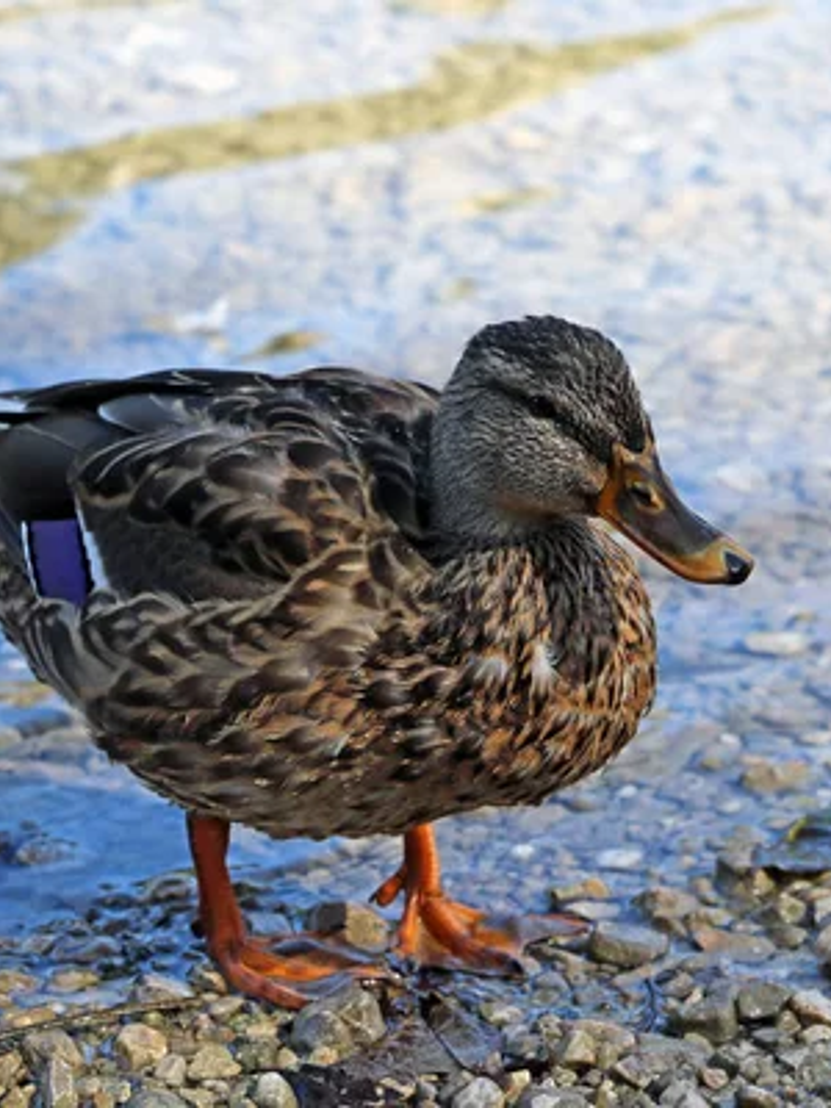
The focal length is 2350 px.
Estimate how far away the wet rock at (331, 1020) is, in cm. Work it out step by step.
Edges: (290, 1044), (377, 996)
True size ~ 18.1 cm
Size in the image = sqrt((377 - 290)**2 + (1044 - 996)**2) = 99 px
Depth = focal length * true size / size in the image = 2350 * 18.1 / 99 = 429.6 cm
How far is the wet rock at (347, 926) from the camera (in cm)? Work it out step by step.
Edges: (306, 916), (390, 937)
True size ~ 17.4 cm
Size in the image = sqrt((390 - 306)**2 + (937 - 916)**2) = 87 px
Depth = focal length * true size / size in the image = 2350 * 17.4 / 87 = 470.0 cm
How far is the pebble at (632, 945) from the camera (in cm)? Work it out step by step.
Edges: (586, 939), (667, 953)
True size ~ 15.9 cm
Size in the image = sqrt((667 - 586)**2 + (953 - 939)**2) = 82 px
Depth = focal length * true size / size in the image = 2350 * 15.9 / 82 = 455.7 cm
